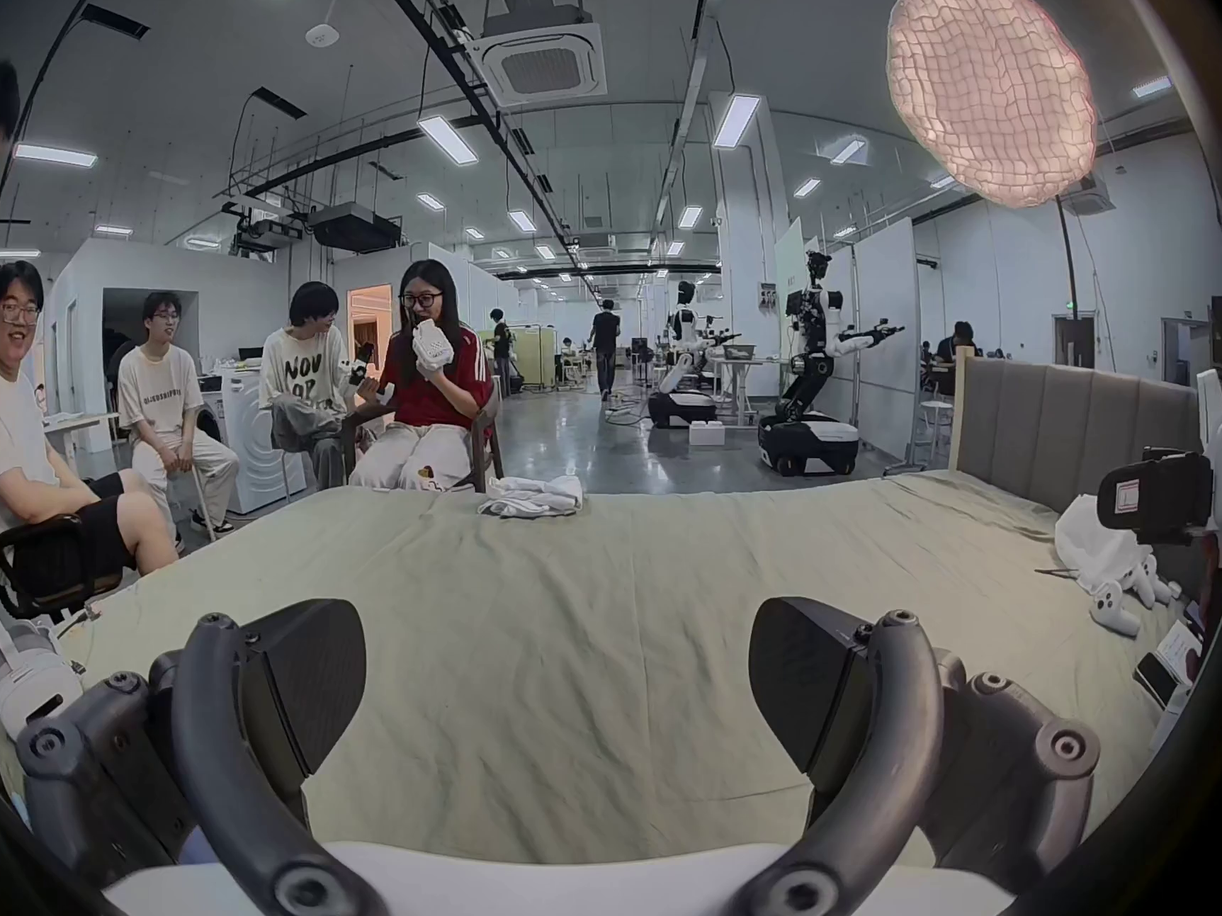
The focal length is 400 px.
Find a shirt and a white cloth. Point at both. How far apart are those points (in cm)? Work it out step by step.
Shirt: pixel (421, 406), depth: about 138.8 cm
White cloth: pixel (511, 496), depth: about 90.6 cm
Gap in the image plane: about 43.7 cm
Depth gap = 138.8 - 90.6 = 48.2 cm
Straight-line distance = sqrt(gap in the image plane^2 + depth gap^2) = sqrt(43.7^2 + 48.2^2) = 65.1 cm
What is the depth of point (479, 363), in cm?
139.6
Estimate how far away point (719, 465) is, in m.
2.795
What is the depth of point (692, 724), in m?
0.306
